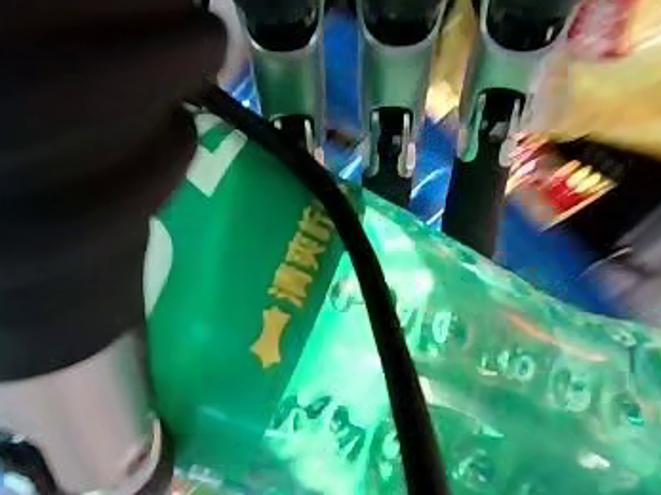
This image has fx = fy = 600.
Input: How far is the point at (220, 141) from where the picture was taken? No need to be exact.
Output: roughly 0.11 m
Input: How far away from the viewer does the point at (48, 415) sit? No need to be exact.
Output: roughly 0.08 m
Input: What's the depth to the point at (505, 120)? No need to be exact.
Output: roughly 0.16 m
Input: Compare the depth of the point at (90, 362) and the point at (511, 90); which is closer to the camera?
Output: the point at (90, 362)
